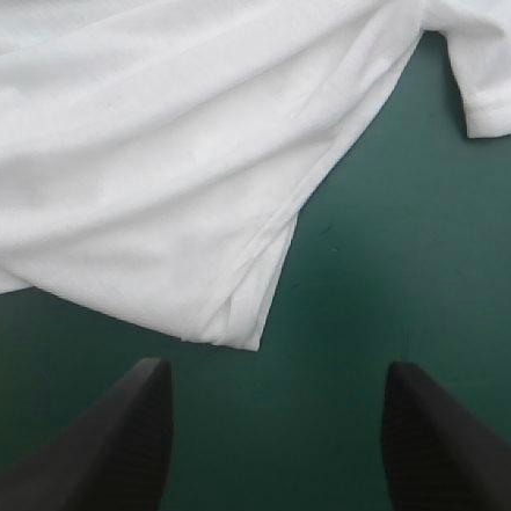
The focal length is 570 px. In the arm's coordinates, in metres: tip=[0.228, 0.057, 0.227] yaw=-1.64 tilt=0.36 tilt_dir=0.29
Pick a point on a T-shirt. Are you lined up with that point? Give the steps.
T-shirt: at (134, 197)
Going straight down, the gripper lands at: (313, 313)
Offset right in the picture ≈ -0.079 m
Offset up in the picture ≈ 0.052 m
Picture right, in the arm's axes = (cos(yaw), sin(yaw)) = (cos(-1.64), sin(-1.64)) = (-0.069, -0.998)
Picture up, in the arm's axes = (-sin(yaw), cos(yaw)) = (0.998, -0.069)
Move = offset right × picture right + offset up × picture up = -0.079 × (-0.069, -0.998) + 0.052 × (0.998, -0.069) = (0.057, 0.075) m
New position = tip + move = (0.228, 0.057) + (0.057, 0.075) = (0.285, 0.132) m
Distance to move = √(0.057² + 0.075²) = 0.094 m
Lined up (within 0.02 m)? 0.094 ≥ 0.02, so no
